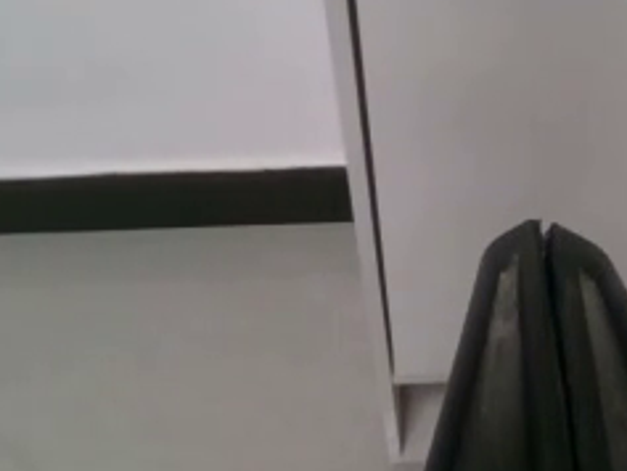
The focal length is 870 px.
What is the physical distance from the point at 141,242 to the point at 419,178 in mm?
523

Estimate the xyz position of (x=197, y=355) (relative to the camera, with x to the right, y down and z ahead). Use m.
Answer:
(-0.106, 0.115, 0.837)

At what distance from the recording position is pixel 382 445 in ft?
2.48

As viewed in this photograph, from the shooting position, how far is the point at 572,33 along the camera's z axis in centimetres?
38.0

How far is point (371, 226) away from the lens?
0.48 meters

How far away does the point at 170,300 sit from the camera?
0.88 meters

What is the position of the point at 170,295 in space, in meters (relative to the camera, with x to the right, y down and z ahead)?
(-0.136, 0.060, 0.881)

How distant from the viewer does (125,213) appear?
2.991 ft

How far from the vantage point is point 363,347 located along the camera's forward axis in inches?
32.12

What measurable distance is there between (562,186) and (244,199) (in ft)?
1.55

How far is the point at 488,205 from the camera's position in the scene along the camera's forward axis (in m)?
0.47

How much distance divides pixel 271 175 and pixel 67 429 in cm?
29.8

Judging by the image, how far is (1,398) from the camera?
0.84 m

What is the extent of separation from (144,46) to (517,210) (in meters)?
0.41

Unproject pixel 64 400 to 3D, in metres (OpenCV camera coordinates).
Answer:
(-0.223, 0.153, 0.827)

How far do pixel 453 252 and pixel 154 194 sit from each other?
455mm

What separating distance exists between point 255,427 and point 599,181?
1.455 ft

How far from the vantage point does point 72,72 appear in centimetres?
79.6
